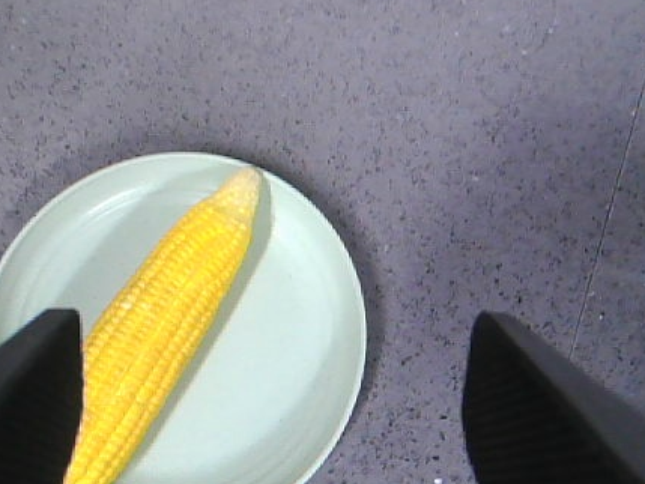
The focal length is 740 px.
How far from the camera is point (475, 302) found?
1.332ft

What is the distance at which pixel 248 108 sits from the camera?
1.471 ft

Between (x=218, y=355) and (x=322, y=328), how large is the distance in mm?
55

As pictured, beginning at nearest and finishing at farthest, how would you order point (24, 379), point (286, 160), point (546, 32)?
point (24, 379) < point (286, 160) < point (546, 32)

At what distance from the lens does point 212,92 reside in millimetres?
452

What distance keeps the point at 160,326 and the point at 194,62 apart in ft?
0.619

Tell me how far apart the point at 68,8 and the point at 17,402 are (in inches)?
17.41

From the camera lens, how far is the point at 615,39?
474 millimetres

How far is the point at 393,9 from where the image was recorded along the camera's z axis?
479 millimetres

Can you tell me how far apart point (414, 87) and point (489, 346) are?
36.5cm

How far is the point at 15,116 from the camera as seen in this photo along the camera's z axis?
442 millimetres

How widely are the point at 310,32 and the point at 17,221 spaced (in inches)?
8.45

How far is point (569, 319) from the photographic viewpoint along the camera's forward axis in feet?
1.328

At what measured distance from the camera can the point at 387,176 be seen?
433mm

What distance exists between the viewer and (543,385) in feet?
0.316

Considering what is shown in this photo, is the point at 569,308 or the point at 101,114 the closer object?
the point at 569,308

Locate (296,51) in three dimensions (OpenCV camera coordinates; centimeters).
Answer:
(-1.6, -12.1, 46.5)

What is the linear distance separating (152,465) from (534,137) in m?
0.279

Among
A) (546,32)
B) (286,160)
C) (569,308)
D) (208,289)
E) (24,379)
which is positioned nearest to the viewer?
(24,379)

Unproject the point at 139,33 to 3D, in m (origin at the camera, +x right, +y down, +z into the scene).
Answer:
(-0.119, -0.135, 0.468)

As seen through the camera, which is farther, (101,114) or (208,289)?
(101,114)

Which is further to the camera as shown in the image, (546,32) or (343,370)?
(546,32)

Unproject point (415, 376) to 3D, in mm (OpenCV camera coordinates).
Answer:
(47, 68, 390)
